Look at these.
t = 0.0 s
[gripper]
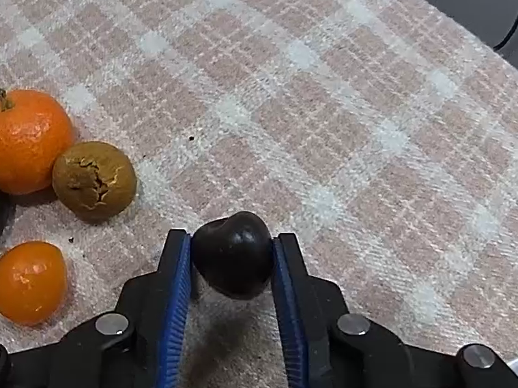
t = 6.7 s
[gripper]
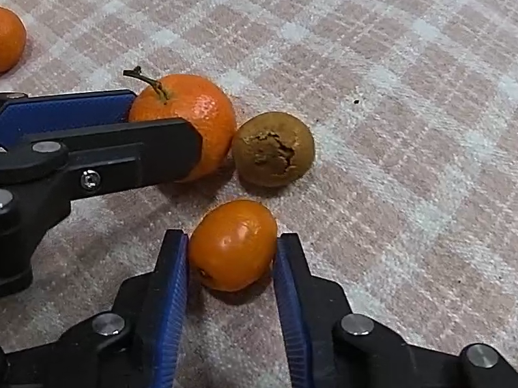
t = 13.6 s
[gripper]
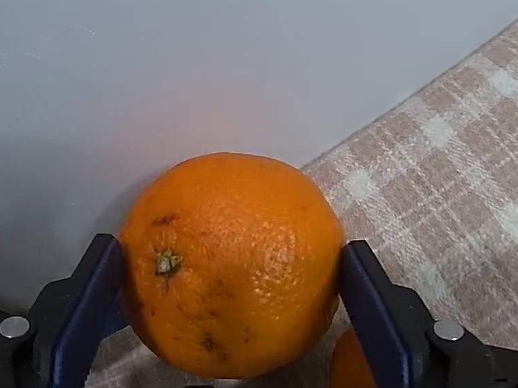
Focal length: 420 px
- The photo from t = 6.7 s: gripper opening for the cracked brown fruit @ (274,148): 2.7 cm.
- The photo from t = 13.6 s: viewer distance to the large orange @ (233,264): 9.8 cm.
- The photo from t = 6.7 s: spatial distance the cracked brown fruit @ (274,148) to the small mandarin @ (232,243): 3.5 cm.
